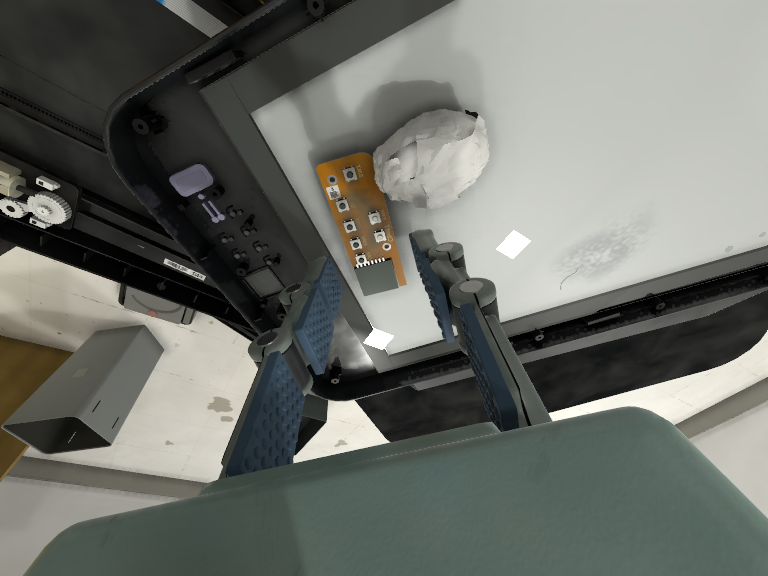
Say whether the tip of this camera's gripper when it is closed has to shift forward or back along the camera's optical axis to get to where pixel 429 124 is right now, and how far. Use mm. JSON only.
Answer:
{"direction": "back", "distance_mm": 26}

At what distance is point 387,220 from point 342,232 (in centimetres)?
2.7

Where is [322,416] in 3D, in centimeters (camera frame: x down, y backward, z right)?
(50.6, -125.5, -24.2)

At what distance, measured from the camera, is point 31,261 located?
2.806 feet

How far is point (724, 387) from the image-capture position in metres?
1.518

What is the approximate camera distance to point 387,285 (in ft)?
0.685

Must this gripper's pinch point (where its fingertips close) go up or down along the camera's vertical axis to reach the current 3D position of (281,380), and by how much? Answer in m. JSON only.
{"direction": "down", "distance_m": 0.036}

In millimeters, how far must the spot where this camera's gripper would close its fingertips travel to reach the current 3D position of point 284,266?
72

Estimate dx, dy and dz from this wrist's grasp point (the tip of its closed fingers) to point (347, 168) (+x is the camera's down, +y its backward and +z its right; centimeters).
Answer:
(-5.6, 0.8, -1.4)

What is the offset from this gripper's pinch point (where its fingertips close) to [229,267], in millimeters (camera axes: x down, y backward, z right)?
(-8, -36, -95)

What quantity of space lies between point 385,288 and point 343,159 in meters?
0.084

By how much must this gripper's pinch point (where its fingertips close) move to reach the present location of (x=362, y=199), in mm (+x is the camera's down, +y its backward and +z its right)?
(-43, -4, -7)

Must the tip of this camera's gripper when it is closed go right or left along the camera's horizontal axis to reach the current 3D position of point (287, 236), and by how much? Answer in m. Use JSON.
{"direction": "left", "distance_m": 0.055}

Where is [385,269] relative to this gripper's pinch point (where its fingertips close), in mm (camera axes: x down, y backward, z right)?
(-7, -31, 6)

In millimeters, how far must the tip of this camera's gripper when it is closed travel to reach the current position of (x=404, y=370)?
133

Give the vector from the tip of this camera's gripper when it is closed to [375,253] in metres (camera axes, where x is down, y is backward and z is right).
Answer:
(-0.016, -0.026, 0.000)

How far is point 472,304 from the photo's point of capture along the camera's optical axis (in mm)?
105

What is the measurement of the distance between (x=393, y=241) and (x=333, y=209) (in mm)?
40

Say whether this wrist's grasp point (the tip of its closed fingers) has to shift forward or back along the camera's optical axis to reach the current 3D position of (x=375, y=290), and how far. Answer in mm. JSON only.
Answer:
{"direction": "forward", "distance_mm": 40}

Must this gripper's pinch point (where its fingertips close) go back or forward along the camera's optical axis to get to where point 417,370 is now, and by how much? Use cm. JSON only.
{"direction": "forward", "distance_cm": 10.2}
